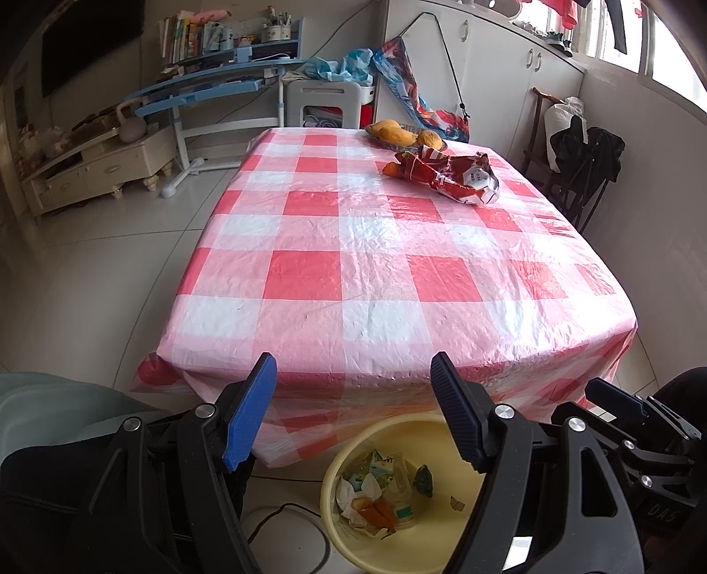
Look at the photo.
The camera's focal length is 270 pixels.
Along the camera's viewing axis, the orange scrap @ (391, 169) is 32.4 centimeters out.
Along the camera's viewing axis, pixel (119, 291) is 67.8 centimeters out.
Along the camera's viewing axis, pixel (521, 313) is 19.3 centimeters out.
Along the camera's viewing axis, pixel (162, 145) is 104.9 centimeters out.
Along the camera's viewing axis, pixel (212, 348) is 15.1 centimeters out.
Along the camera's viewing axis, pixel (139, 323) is 61.5 centimeters out.
